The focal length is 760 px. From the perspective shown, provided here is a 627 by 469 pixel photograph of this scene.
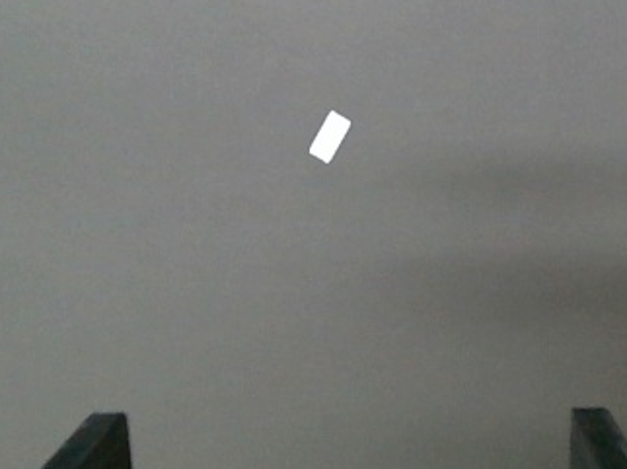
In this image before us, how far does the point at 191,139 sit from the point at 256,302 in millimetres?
140

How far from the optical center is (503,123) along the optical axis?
0.547 meters

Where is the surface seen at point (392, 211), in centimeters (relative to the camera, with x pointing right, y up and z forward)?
(6.1, 1.8, 58.0)

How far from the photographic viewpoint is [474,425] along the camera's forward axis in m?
0.639

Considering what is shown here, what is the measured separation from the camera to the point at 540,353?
2.000 feet

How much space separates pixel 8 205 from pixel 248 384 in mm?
235

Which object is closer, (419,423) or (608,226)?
(608,226)

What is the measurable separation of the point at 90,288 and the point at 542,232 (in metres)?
0.360

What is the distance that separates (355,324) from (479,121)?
19.1 centimetres

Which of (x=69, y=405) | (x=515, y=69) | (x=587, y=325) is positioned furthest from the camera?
(x=69, y=405)

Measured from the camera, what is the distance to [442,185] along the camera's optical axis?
56.9 centimetres

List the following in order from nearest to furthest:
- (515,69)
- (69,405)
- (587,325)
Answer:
(515,69) → (587,325) → (69,405)

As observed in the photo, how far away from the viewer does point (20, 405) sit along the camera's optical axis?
0.674m

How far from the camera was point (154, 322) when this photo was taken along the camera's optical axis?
0.635 meters

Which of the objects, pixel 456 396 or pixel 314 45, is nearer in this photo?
pixel 314 45

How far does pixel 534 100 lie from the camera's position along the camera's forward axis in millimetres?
539

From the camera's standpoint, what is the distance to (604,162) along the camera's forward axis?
54.9 centimetres

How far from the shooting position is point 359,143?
565 mm

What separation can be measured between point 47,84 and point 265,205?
0.600 ft

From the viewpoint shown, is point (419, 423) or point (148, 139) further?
point (419, 423)

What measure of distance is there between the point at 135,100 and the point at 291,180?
12.9cm

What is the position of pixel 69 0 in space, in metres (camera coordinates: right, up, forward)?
(-0.174, 0.168, 0.552)

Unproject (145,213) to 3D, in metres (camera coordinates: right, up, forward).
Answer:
(-0.128, 0.018, 0.602)
